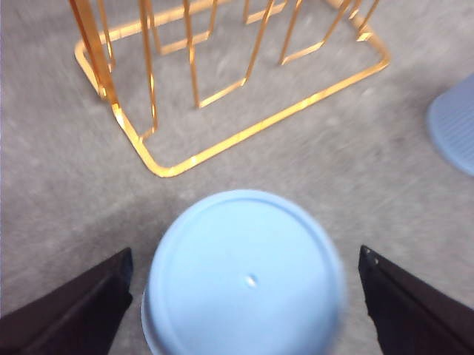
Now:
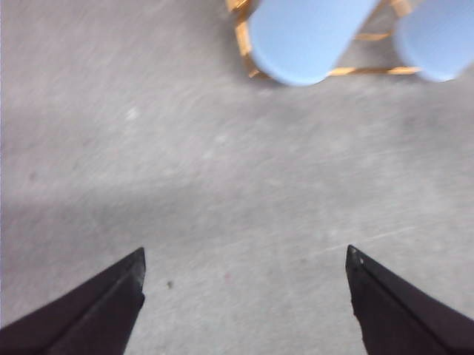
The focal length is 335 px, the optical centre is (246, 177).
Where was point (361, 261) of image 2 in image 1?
on the gripper
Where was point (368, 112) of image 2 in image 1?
[343, 151]
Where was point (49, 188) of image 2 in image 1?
out of view
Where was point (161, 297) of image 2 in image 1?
out of view
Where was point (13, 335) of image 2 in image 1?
on the gripper
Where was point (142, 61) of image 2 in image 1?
out of view
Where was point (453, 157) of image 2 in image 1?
out of view
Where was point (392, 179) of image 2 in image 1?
[413, 236]
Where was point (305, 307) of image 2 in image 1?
out of view
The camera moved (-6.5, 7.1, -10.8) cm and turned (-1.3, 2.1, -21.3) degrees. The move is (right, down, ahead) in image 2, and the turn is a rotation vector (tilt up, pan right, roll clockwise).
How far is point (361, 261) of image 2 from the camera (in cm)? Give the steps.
Match in image 1: it moves with the camera, so can't triangulate
Estimated depth ≈ 11.3 cm
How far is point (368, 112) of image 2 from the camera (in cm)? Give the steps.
Match in image 1: (343, 151)
Lens distortion: small
Corrected for the turn = (343, 151) rotated by (1.3, -2.1, 21.3) degrees = (334, 178)
Disparity in y = 178 - 112 = 66 px
Pixels from centre = 178 - 177 = 1 px
Depth = (focal length × move down - pixels from centre × move ahead) / disparity = (335 × 7.1 - 1 × (-10.8)) / 66 = (2378.5 - (-10.8)) / 66 = 2389.3 / 66 = 36.2 cm
